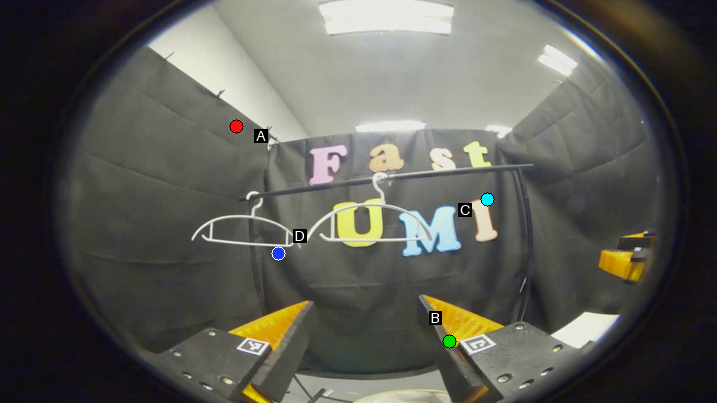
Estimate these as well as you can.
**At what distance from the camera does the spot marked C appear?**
1093 mm.

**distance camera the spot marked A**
1155 mm.

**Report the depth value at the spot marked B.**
75 mm.

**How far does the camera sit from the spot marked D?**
1122 mm.

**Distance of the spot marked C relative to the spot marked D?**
1389 mm.

